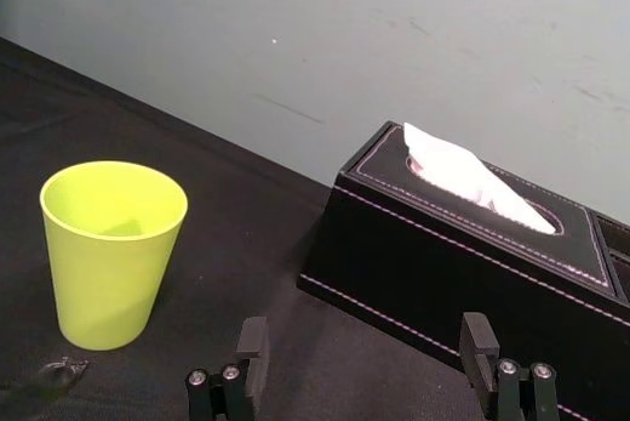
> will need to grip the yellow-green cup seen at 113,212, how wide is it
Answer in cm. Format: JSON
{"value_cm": 5}
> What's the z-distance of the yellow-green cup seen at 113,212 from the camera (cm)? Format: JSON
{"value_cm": 26}
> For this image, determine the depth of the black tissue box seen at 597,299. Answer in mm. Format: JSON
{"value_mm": 259}
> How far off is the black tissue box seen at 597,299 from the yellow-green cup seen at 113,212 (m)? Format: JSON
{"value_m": 0.27}
